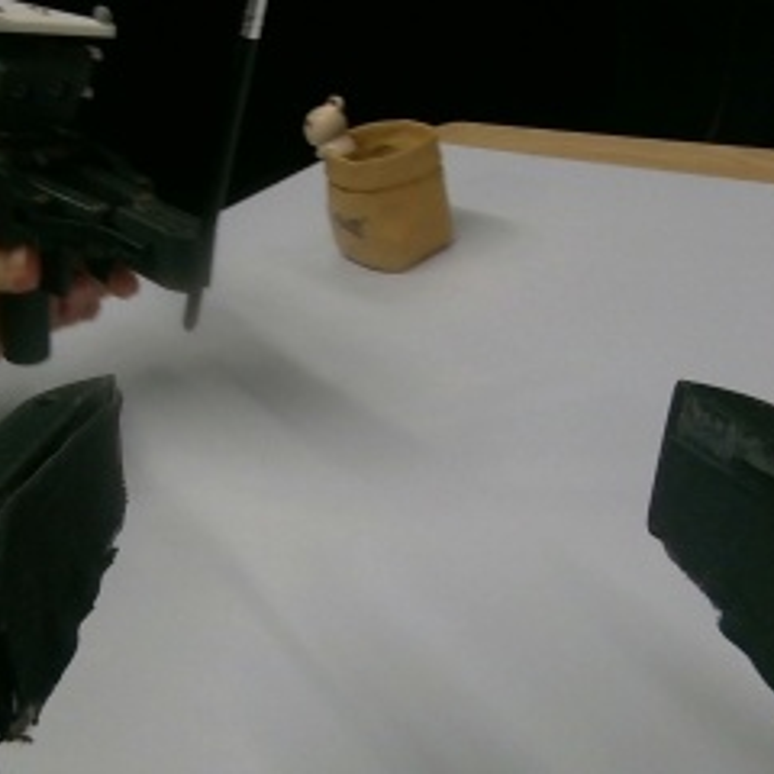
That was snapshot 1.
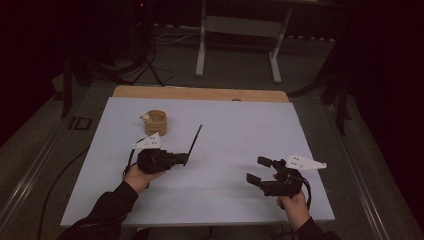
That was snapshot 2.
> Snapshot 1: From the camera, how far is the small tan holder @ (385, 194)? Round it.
The depth is 43 centimeters.
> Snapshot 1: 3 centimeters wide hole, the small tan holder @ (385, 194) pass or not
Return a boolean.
false
